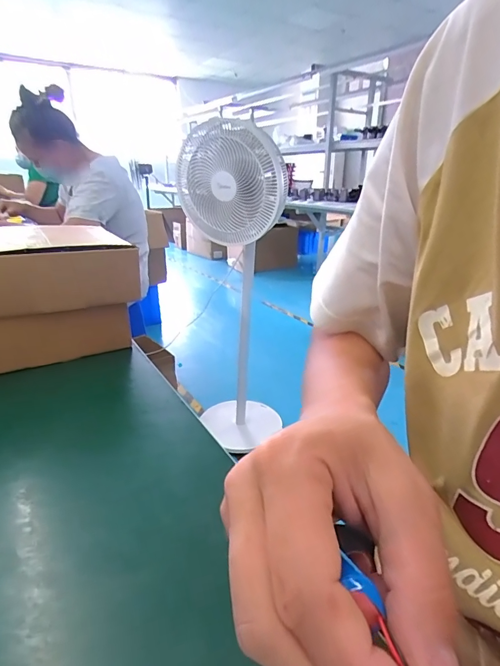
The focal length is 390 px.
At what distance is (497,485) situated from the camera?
210 mm

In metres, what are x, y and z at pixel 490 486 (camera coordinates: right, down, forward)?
(0.128, 0.082, 0.210)

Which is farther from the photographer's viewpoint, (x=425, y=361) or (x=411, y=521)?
(x=425, y=361)

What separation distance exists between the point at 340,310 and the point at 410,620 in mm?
236

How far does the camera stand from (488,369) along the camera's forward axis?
20.4cm

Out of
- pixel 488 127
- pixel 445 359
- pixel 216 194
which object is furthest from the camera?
pixel 216 194

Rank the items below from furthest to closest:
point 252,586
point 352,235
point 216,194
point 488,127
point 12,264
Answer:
point 216,194
point 12,264
point 352,235
point 488,127
point 252,586

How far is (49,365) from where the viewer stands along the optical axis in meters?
0.488

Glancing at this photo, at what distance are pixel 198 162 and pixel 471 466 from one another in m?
1.074

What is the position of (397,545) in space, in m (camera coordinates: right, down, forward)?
(0.049, 0.071, 0.131)

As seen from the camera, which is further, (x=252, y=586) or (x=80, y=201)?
(x=80, y=201)

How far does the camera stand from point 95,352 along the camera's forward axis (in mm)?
519

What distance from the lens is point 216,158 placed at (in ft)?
3.466

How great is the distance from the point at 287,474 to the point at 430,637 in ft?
0.190

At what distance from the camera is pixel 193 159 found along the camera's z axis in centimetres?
107.6

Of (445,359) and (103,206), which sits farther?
(103,206)

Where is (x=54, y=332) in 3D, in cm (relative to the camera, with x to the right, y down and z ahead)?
(-23.5, -0.1, 47.2)

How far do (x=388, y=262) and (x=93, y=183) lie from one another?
133.8 centimetres

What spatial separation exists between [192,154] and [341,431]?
1.152 m

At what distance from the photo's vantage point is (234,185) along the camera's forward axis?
1092mm

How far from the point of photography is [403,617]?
11.5cm

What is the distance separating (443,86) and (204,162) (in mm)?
932

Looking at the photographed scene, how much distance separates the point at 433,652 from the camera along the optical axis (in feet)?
0.356
